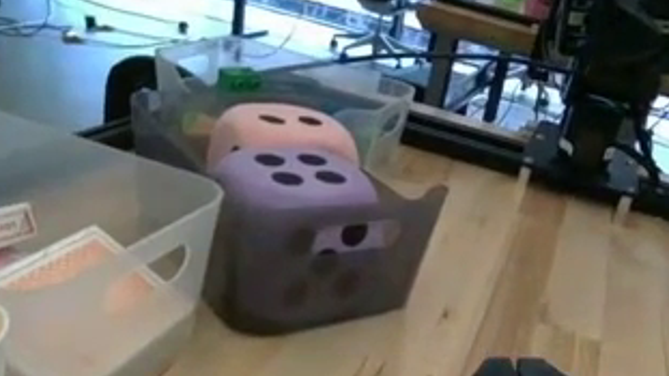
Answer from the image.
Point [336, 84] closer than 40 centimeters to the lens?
no
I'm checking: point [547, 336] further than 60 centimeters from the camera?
no
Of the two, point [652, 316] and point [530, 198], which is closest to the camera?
Point [652, 316], it seems.
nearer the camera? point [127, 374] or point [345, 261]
Point [127, 374], by the look of it.
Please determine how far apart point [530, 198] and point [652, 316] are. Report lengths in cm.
Somewhere around 21.8 centimeters.
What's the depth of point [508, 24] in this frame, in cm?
Somewhere near 199.7 centimeters.
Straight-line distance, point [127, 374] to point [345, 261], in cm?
About 12.5 centimeters, straight-line.
